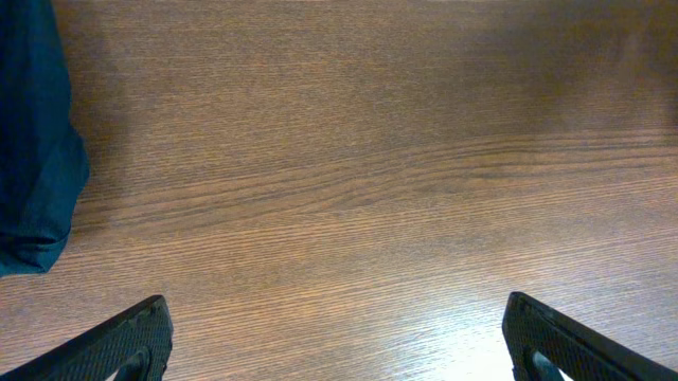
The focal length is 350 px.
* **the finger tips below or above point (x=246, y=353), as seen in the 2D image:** above
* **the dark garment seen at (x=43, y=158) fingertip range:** 201 mm
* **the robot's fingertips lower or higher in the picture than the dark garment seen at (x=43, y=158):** lower
